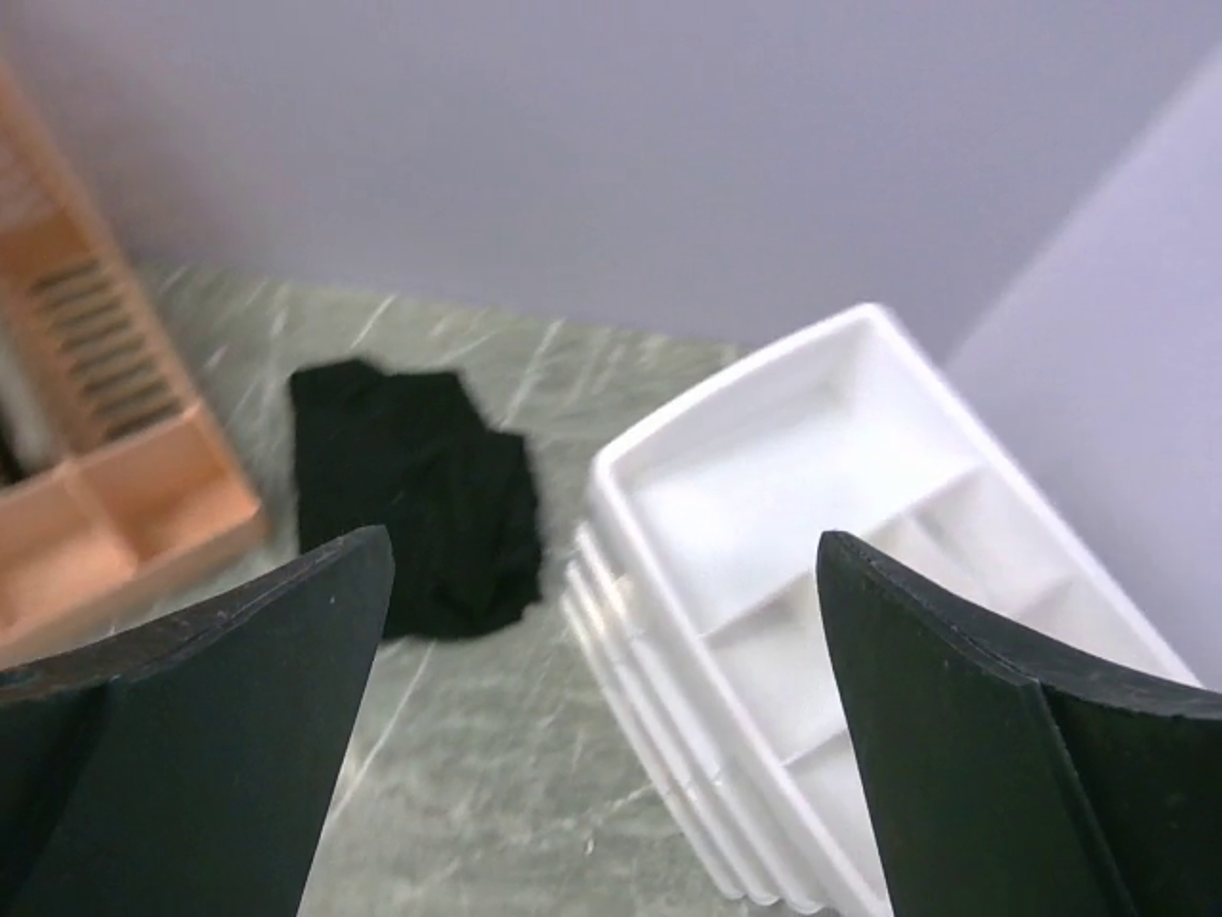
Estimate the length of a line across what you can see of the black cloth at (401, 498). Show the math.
Real span: about 17.2 cm
Opposite edges: (299, 505), (535, 491)
Span in pixels = sqrt((535 - 299)^2 + (505 - 491)^2) = 236 px
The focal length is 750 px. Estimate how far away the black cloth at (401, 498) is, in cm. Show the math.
Distance from the camera = focal length * real span / span in pixels = 750 * 17.2 / 236 = 54.7 cm
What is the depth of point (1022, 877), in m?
0.073
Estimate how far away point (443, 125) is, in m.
0.516
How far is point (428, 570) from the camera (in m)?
0.516
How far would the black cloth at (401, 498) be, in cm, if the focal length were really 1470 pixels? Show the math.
Distance from the camera = focal length * real span / span in pixels = 1470 * 17.2 / 236 = 107.1 cm
